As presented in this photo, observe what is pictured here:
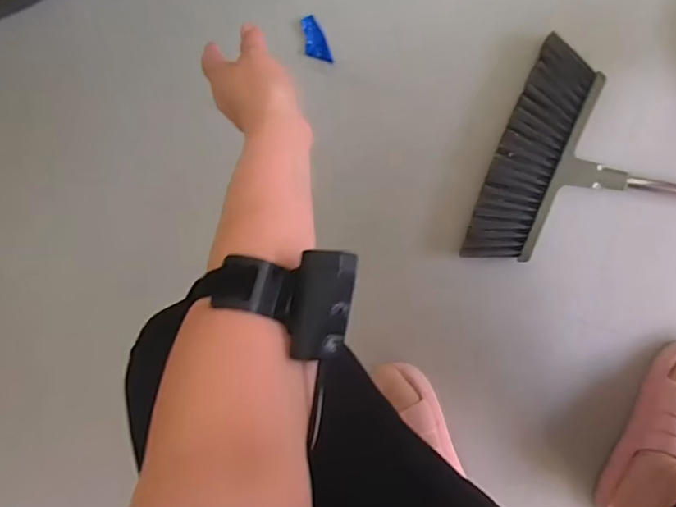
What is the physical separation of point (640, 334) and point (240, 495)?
54.6 centimetres

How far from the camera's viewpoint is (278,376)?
0.315 m

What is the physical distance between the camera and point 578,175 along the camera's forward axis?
0.570 metres

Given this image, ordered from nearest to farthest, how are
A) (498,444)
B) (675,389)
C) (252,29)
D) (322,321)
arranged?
(322,321), (252,29), (675,389), (498,444)

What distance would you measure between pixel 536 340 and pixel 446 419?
16.6 centimetres

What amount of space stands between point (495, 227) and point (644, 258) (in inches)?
7.58

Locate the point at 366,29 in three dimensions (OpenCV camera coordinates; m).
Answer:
(0.038, -0.296, 0.644)

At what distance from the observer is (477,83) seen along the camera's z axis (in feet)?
2.075

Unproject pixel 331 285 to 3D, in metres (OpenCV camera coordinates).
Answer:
(-0.003, 0.020, 0.315)

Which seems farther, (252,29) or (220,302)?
(252,29)

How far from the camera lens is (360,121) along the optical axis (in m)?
0.658

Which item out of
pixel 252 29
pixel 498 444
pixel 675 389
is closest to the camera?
pixel 252 29

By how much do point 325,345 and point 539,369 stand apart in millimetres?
423

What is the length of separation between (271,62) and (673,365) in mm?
579

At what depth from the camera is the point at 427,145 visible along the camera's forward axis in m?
0.654

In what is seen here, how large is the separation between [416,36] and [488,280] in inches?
13.27

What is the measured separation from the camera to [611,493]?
629 millimetres

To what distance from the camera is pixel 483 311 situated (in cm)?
64.0

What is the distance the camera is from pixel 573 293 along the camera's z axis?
60.5 cm

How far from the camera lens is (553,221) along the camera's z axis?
58.8 centimetres

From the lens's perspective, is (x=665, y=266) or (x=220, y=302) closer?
(x=220, y=302)

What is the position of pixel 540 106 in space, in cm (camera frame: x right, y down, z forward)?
(24.5, -17.9, 56.7)

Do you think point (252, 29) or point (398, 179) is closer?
point (252, 29)
